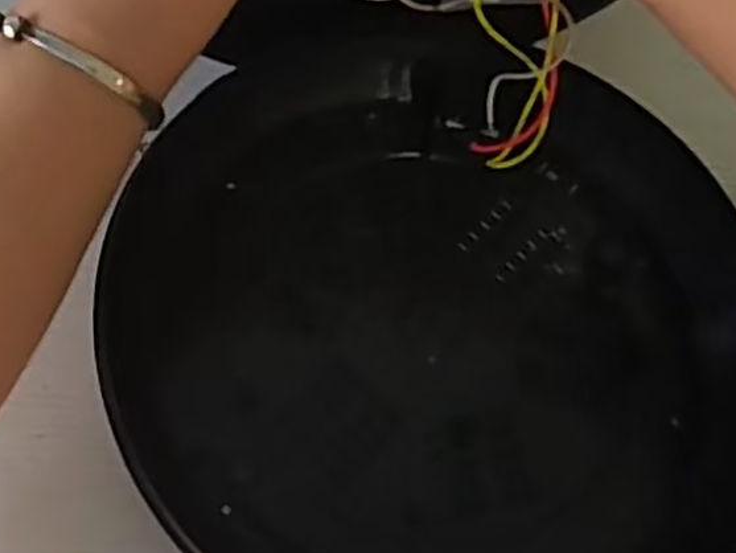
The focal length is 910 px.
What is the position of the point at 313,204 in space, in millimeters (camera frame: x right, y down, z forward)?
(-25, -32, 398)

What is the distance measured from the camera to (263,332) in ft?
1.195

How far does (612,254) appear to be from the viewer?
0.404 meters

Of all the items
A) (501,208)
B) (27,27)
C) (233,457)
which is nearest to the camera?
(27,27)

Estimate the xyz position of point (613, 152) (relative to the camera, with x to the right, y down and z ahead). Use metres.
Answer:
(0.108, -0.056, 0.410)

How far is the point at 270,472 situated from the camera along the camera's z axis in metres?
0.343

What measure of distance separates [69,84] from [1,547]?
0.167 metres

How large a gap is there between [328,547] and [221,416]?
62 millimetres

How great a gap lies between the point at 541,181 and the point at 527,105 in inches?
1.75

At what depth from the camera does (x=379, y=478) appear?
35.0cm

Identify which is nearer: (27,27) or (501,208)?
(27,27)

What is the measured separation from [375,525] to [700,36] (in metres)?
0.204

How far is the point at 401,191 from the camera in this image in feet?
1.335

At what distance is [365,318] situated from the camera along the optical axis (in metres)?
0.376

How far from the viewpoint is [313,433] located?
35.3 cm

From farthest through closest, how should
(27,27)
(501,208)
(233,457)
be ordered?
(501,208), (233,457), (27,27)

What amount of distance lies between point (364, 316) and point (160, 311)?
3.28 inches

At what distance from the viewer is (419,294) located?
386 mm

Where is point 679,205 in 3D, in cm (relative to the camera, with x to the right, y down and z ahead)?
(13.1, -3.1, 39.6)

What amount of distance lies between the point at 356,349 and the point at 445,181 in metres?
0.093

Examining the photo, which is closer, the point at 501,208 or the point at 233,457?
the point at 233,457

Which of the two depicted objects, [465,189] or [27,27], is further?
[465,189]

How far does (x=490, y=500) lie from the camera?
350mm
